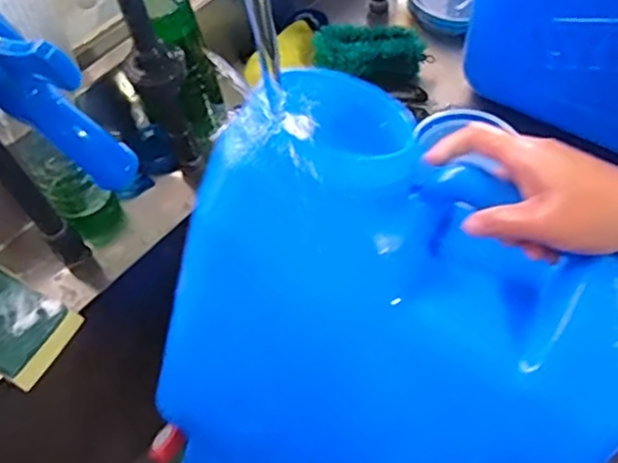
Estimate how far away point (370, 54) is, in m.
0.70
